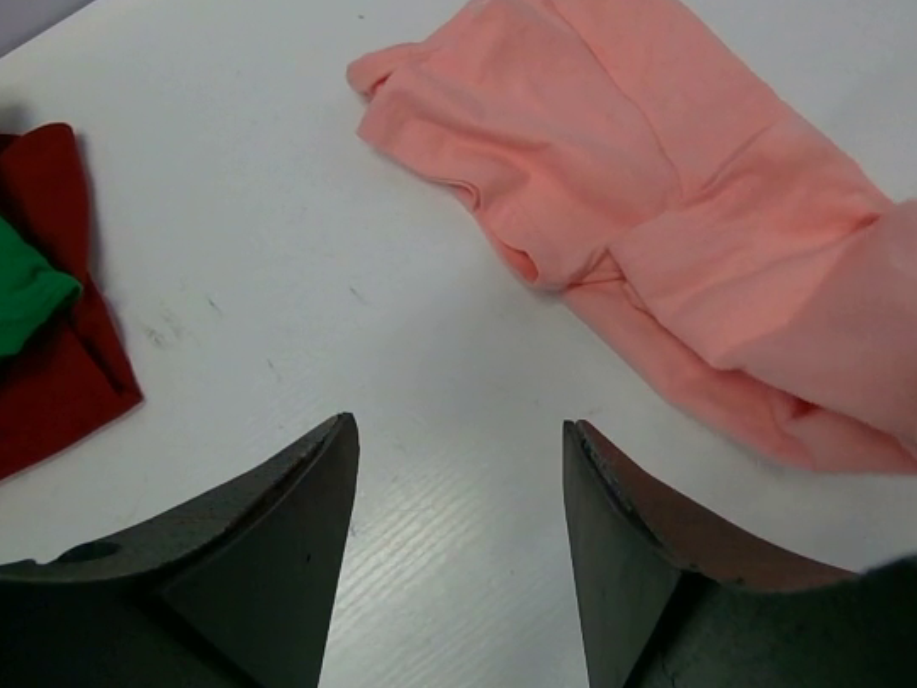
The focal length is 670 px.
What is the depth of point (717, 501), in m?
0.34
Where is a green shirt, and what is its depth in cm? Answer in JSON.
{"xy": [0, 287], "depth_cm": 35.2}
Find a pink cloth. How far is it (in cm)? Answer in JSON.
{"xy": [624, 160], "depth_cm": 38.2}
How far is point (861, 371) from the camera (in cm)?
28.0
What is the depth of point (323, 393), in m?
0.38
